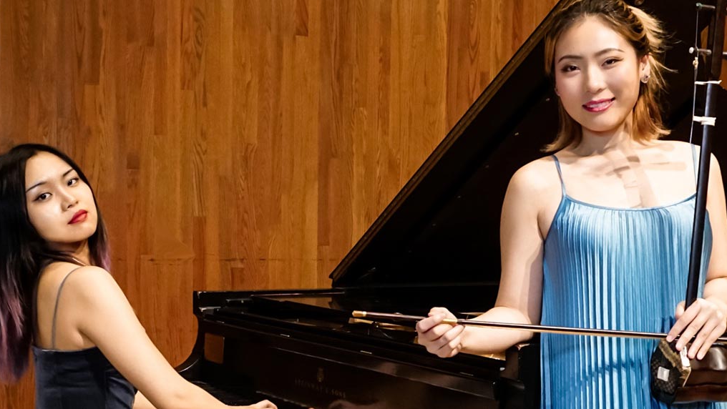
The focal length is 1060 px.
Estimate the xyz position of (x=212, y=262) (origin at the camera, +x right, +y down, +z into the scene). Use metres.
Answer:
(-0.66, 0.26, 4.79)

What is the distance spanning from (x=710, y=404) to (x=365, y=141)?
3.24 m

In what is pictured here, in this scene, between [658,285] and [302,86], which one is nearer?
[658,285]

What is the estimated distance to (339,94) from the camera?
4.96 m

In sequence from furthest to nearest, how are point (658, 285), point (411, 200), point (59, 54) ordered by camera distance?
point (59, 54) > point (411, 200) > point (658, 285)

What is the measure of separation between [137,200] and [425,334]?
121 inches

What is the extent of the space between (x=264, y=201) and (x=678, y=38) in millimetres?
2599

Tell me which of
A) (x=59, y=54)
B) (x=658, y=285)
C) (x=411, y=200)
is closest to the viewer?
(x=658, y=285)

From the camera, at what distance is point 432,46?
5092 mm

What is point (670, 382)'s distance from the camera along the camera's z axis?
1771 millimetres

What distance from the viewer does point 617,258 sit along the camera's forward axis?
1887 mm

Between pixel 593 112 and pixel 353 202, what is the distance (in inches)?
122

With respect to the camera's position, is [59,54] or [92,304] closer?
[92,304]

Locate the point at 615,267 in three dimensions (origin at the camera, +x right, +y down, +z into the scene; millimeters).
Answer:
(455, 113, 1888)

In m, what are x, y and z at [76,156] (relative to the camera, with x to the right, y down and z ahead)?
(-1.18, -0.20, 4.58)

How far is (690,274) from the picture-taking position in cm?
175

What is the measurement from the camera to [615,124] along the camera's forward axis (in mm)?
1948

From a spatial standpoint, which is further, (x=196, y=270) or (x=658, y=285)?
(x=196, y=270)

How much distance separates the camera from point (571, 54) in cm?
192

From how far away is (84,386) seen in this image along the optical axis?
7.08 feet

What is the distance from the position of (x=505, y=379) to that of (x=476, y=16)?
3.43 metres

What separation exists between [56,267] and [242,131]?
106 inches

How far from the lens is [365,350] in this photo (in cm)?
236
